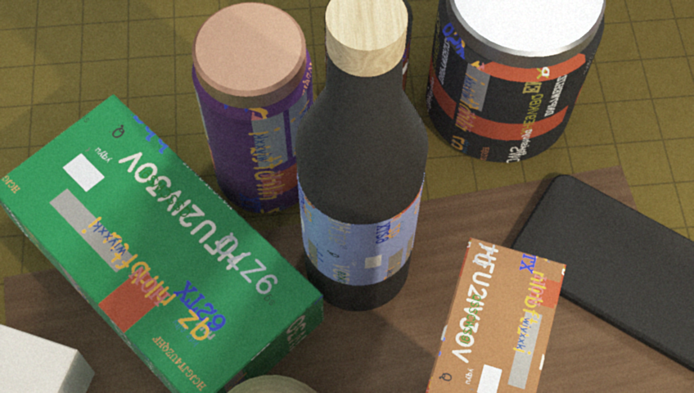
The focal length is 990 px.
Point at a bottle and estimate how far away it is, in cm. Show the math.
Position in the image: (361, 160)
Edges: (296, 155), (426, 155)
Size in the image = 426 - 296 = 130 px
Physical size ≈ 5.7 cm
Depth = focal length × physical size / size in the image = 990 × 5.7 / 130 = 43.4 cm
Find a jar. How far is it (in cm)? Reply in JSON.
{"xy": [253, 101], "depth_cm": 47.1}
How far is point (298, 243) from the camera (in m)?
0.572
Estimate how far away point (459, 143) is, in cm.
58.7
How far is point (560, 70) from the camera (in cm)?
51.3
